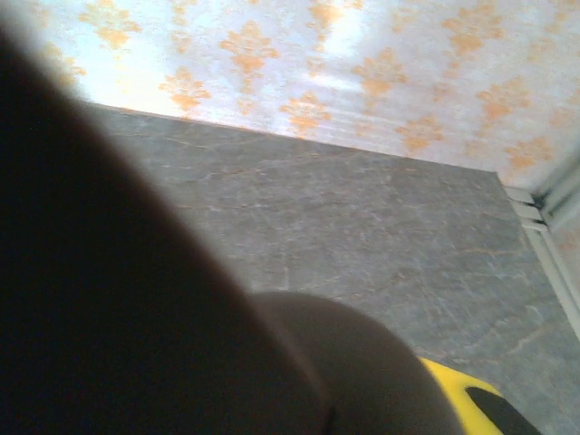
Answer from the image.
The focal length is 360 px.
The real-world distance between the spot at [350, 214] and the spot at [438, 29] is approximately 20.1 cm.
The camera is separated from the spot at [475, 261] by 36.0 cm.
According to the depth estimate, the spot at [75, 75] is 40.3 cm from the camera.
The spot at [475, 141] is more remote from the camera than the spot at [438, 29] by 9.0 cm.
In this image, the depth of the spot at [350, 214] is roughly 37.4 cm.
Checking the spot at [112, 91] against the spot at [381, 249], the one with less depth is the spot at [381, 249].
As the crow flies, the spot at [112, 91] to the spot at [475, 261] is 44.7 cm.
